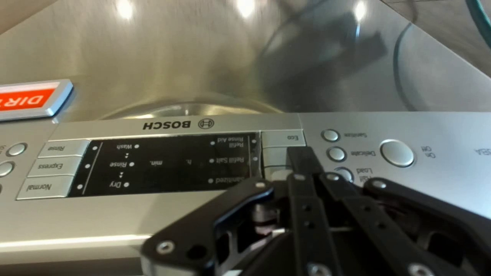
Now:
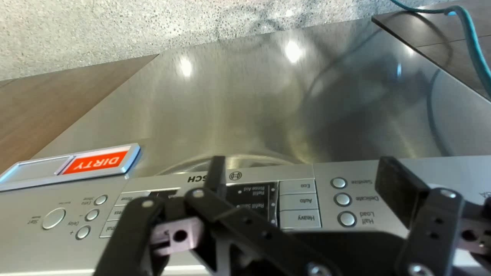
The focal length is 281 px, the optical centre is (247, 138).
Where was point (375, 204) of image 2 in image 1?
[372, 160]
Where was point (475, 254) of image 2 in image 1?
on the gripper
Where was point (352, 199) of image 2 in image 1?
[347, 154]
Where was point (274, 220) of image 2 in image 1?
[257, 177]
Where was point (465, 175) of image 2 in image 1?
[458, 131]
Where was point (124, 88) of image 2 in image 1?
[47, 14]
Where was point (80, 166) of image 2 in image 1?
out of view
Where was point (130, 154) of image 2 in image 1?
[59, 93]
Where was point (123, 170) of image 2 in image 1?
[50, 112]
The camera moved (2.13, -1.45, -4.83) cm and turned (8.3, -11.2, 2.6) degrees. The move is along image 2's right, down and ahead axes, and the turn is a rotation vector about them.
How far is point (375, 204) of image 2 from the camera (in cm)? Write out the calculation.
Same point in image 1: (372, 160)
Lens distortion: small
With the camera's turn undone = (372, 160) rotated by (-8.3, 11.2, -2.6) degrees = (451, 199)
Disparity in x = 451 − 375 = 76 px
Pixels from centre = 451 − 247 = 204 px
Depth = (focal length × move right − pixels from centre × move ahead) / disparity = (281 × 2.13 − 204 × (-4.83)) / 76 = (598.53 − (-985.32)) / 76 = 1583.85 / 76 = 20.8 cm
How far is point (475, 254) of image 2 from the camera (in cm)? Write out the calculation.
Same point in image 1: it moves with the camera, so can't triangulate
Depth ≈ 11.5 cm
